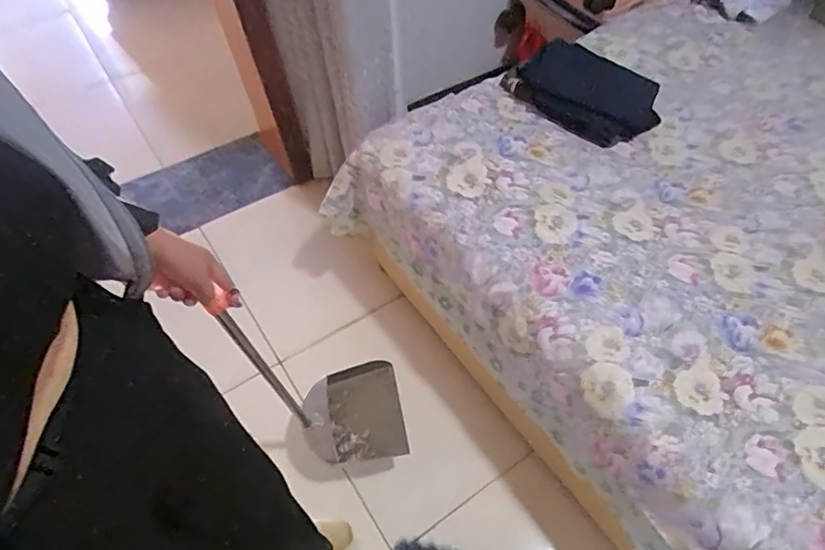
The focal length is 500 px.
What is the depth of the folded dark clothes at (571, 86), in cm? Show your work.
Edges: (525, 63), (654, 127)
True span ≈ 34.3 cm
Span in the image = √((654 - 525)² + (127 - 63)²) = 144 px
Depth = focal length · true span / span in the image = 500 · 34.3 / 144 = 119.1 cm
